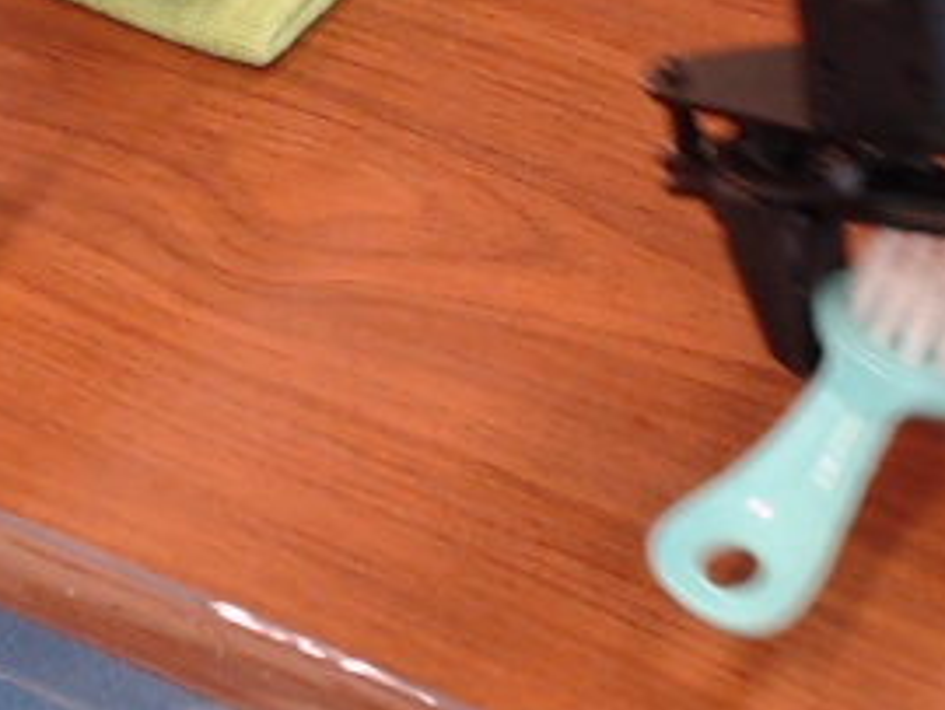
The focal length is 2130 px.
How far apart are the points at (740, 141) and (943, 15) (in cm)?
6.0
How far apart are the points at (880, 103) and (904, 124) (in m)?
0.006
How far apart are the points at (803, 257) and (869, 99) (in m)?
0.049
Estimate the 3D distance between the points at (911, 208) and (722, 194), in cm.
3.6
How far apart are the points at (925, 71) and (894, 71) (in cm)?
0.6
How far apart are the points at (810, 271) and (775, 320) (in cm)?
1.2
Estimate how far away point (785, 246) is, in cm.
41.3
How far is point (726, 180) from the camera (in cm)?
41.2
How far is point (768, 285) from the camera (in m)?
0.423
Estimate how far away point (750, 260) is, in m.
0.420
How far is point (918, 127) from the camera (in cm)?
38.2
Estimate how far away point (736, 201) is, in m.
0.411
